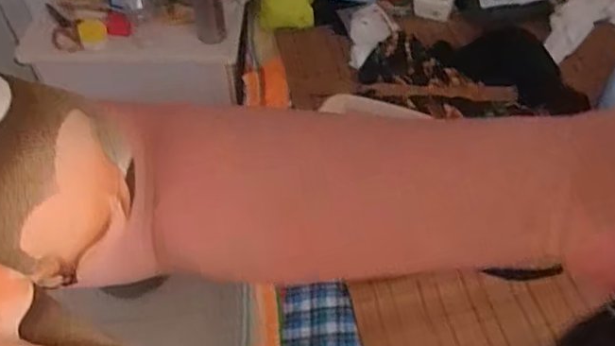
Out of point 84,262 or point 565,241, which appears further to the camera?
point 84,262

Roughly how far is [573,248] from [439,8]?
57.85 inches

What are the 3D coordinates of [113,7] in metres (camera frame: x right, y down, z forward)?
(-0.519, -0.445, 1.457)

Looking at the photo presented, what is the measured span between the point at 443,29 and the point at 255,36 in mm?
533

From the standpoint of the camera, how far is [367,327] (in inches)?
36.82

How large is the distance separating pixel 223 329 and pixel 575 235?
85.1 cm

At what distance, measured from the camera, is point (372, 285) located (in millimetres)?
973

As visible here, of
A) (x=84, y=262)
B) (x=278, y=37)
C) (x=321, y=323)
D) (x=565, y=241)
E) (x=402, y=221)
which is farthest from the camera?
(x=278, y=37)

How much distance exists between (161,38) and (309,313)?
0.877 meters

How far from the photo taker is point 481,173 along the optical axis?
197 mm

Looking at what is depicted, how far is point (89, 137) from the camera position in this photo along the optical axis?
232 mm

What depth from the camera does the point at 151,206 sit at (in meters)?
0.259

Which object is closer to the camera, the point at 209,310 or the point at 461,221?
the point at 461,221

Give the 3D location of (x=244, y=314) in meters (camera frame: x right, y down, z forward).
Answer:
(-0.110, 0.245, 0.975)

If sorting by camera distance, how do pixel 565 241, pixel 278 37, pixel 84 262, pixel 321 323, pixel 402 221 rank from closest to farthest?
pixel 565 241, pixel 402 221, pixel 84 262, pixel 321 323, pixel 278 37

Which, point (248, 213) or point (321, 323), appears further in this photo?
point (321, 323)

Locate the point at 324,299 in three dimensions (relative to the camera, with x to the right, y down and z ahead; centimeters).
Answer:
(2.9, 21.7, 96.3)

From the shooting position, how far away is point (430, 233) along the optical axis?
0.223m

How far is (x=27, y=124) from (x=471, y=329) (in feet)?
2.832

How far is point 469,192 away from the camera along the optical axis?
204 mm

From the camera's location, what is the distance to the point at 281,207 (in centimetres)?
23.8

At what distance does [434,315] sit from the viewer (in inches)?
37.61

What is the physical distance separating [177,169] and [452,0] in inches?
57.96
